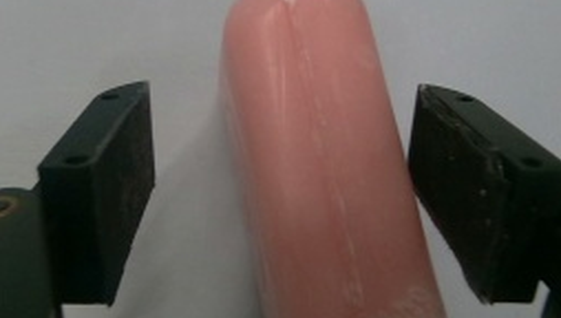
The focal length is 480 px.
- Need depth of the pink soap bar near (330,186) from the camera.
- roughly 87 mm
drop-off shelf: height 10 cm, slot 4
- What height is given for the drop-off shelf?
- The drop-off shelf's height is given as 10 cm.
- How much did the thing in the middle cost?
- Can't tell from the photo.
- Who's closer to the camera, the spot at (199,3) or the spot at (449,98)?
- the spot at (449,98)
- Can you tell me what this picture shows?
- A smooth pink bar lies on a plain pale surface between the two dark jaws of a gripper.
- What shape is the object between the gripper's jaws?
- It is a long bar with rounded edges.
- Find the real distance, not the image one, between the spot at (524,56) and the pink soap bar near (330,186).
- roughly 102 mm
